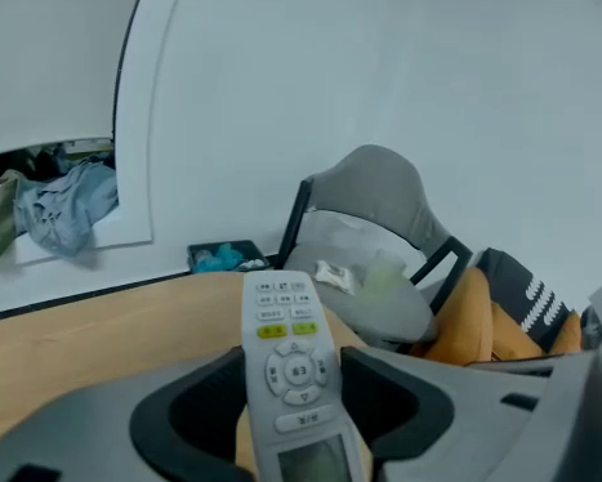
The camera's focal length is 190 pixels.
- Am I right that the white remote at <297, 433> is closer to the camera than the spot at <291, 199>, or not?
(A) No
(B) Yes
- (B)
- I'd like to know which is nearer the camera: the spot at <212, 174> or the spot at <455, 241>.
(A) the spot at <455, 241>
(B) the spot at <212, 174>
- (A)
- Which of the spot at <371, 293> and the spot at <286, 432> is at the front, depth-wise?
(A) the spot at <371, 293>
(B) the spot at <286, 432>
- (B)
